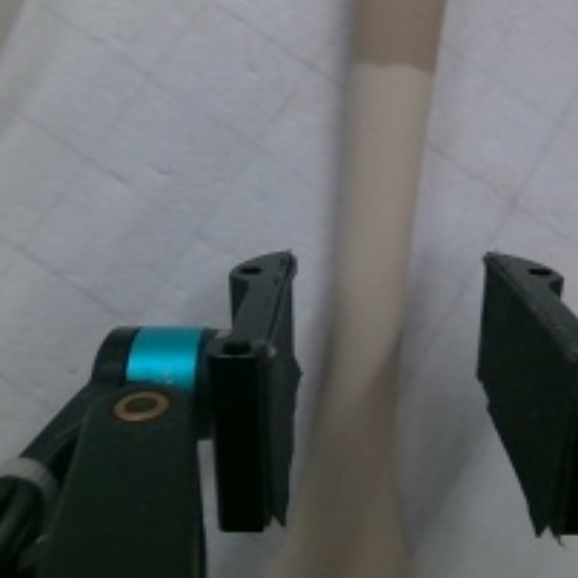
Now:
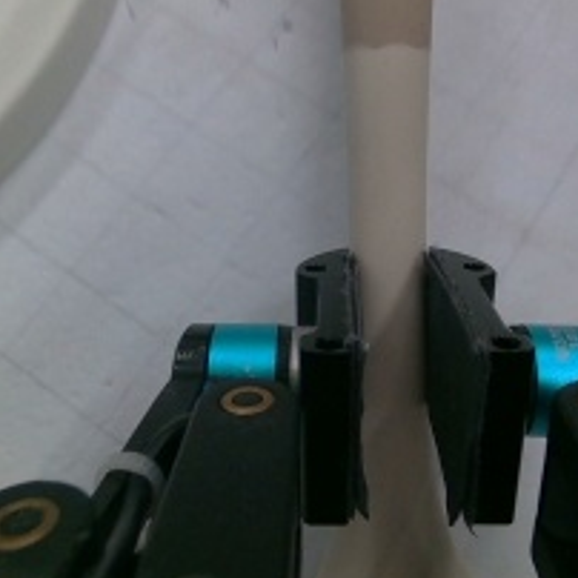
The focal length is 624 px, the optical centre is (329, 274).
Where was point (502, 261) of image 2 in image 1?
[492, 231]
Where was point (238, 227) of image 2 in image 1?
[208, 195]
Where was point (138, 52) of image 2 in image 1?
out of view
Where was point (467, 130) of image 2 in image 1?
[455, 84]
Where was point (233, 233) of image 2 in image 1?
[202, 202]
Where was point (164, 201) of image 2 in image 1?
[123, 166]
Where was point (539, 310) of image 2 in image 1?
hidden
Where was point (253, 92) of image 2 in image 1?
[219, 38]
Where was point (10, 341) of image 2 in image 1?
out of view
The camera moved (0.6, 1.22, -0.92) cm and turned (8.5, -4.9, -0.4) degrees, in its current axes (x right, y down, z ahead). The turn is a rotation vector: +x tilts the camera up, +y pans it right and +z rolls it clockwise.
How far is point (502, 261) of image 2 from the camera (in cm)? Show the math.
Match in image 1: (492, 231)
Lens distortion: small
Corrected for the turn = (492, 231) rotated by (-8.5, 4.9, 0.4) degrees = (551, 325)
Parallax in y = 325 - 261 = 64 px
Pixels from centre = 325 - 274 = 51 px
Depth = (focal length * move down - pixels from centre * move ahead) / parallax = (624 * 1.22 - 51 * (-0.92)) / 64 = (761.28 - (-46.92)) / 64 = 808.2 / 64 = 12.6 cm
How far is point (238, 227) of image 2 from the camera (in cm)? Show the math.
Match in image 1: (208, 195)
Lens distortion: small
Corrected for the turn = (208, 195) rotated by (-8.5, 4.9, 0.4) degrees = (264, 288)
Parallax in y = 288 - 227 = 61 px
Pixels from centre = 288 - 274 = 14 px
Depth = (focal length * move down - pixels from centre * move ahead) / parallax = (624 * 1.22 - 14 * (-0.92)) / 61 = (761.28 - (-12.88)) / 61 = 774.16 / 61 = 12.7 cm
